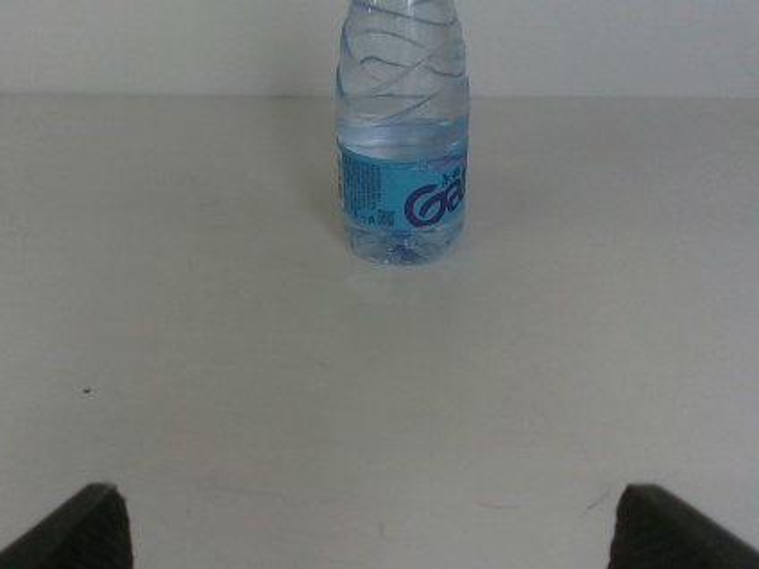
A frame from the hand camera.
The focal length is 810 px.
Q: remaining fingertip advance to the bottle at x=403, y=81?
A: about 29.2 cm
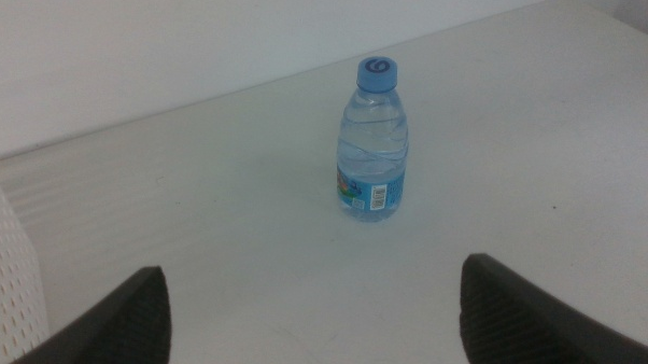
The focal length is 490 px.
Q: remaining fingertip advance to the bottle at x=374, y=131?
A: about 27.8 cm
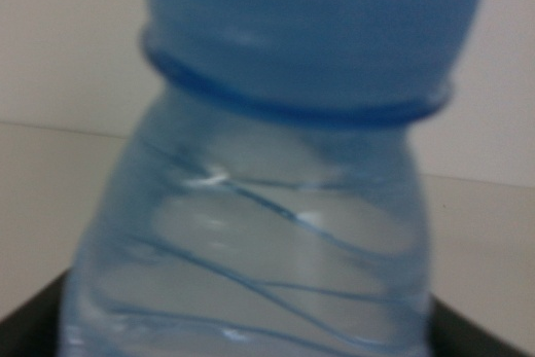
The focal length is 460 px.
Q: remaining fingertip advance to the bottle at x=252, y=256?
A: about 10.2 cm
